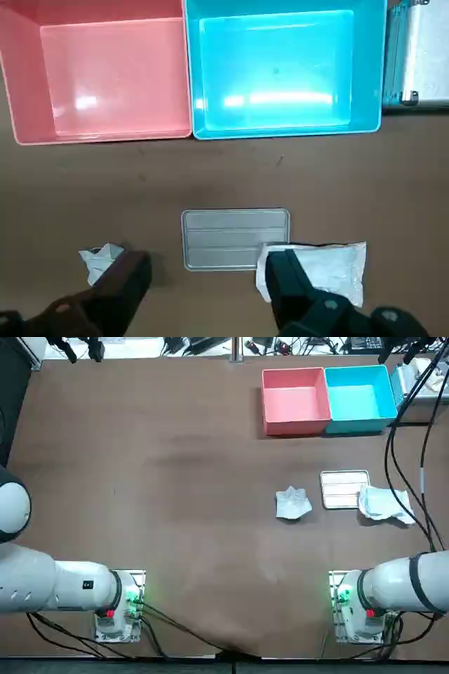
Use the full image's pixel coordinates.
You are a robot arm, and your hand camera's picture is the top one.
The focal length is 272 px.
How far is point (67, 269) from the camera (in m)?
0.638
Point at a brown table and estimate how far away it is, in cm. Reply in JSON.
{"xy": [210, 176], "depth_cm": 58.5}
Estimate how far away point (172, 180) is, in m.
0.590
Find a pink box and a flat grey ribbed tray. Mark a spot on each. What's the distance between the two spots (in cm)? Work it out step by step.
Pink box: pixel (116, 77), depth ≈ 55.4 cm
Flat grey ribbed tray: pixel (235, 235), depth ≈ 60.6 cm
Gap in the image plane ≈ 41.6 cm
Depth gap = 60.6 − 55.4 = 5.2 cm
Straight-line distance = √(gap in the image plane² + depth gap²) = √(41.6² + 5.2²) = 41.9 cm
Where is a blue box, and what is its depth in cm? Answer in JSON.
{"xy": [277, 70], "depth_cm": 54.2}
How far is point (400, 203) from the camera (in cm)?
58.3
